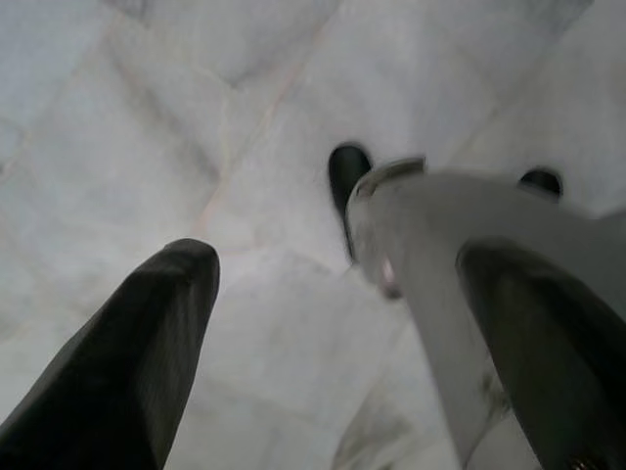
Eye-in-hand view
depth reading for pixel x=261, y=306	65.3 centimeters
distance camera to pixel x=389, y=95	57.8 centimeters
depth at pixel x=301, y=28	55.6 centimeters
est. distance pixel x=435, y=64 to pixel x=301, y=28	19.8 centimeters
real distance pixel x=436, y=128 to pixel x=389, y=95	8.6 centimeters
